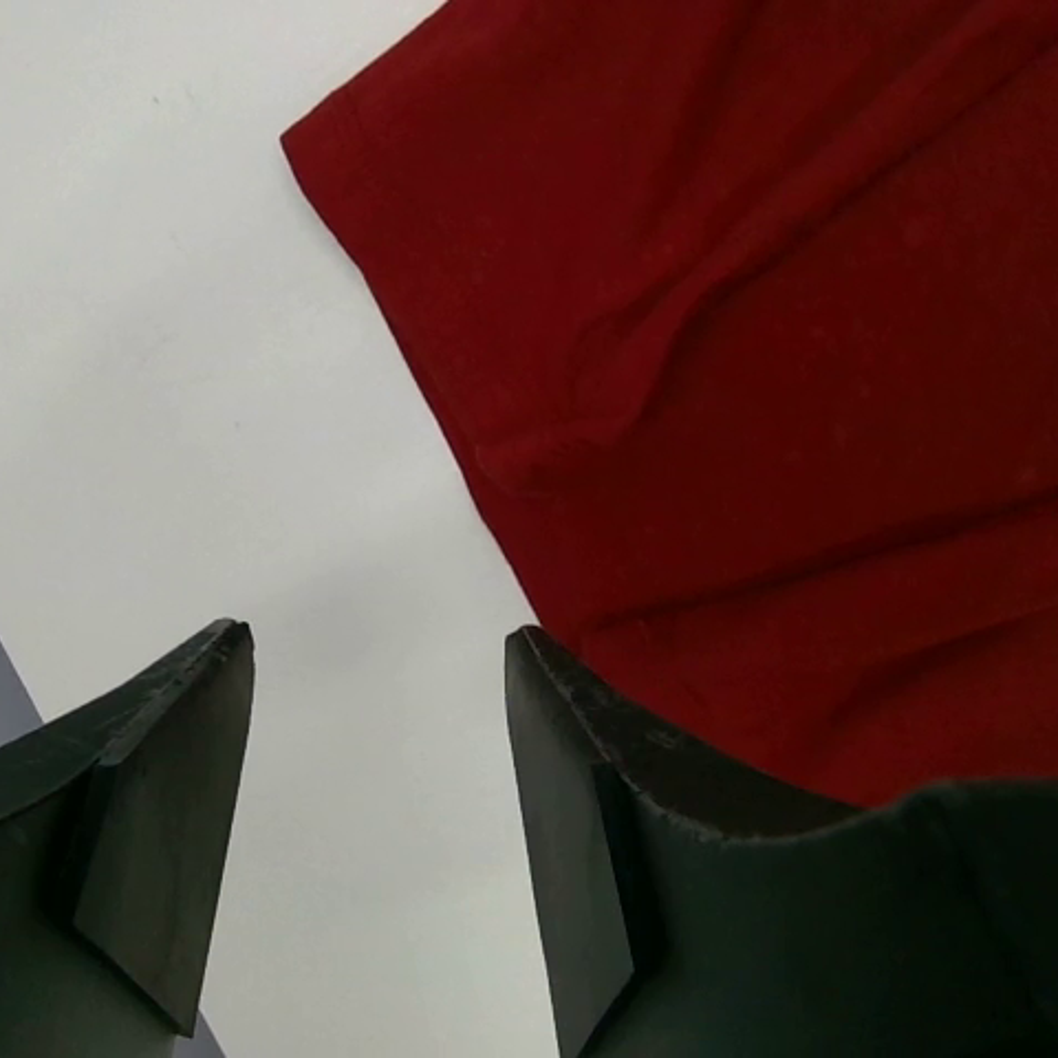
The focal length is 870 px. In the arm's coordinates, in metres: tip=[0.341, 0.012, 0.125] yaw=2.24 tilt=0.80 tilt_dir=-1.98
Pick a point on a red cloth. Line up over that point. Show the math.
Red cloth: pixel (735, 276)
Where the gripper would land: (547, 528)
Error right in the image ~ 0.046 m
Error up in the image ~ 0.065 m
Image right, in the arm's axes = (cos(yaw), sin(yaw)) = (cos(2.24), sin(2.24)) = (-0.620, 0.784)
Image up, in the arm's axes = (-sin(yaw), cos(yaw)) = (-0.784, -0.620)
Move = error right * image right + error up * image up = 0.046 * (-0.620, 0.784) + 0.065 * (-0.784, -0.620) = (-0.079, -0.004) m
Target = tip + move = (0.341, 0.012) + (-0.079, -0.004) = (0.262, 0.008) m
Length of the move = sqrt((-0.079)**2 + (-0.004)**2) = 0.079 m
Lined up to begin with (within 0.02 m)? 0.079 >= 0.02, so no
